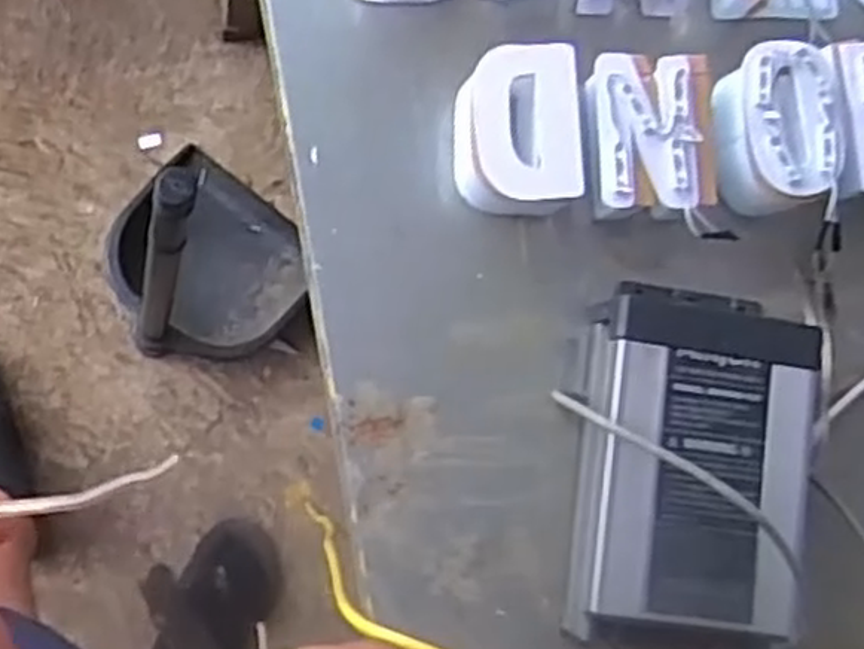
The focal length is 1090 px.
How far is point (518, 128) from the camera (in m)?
0.570
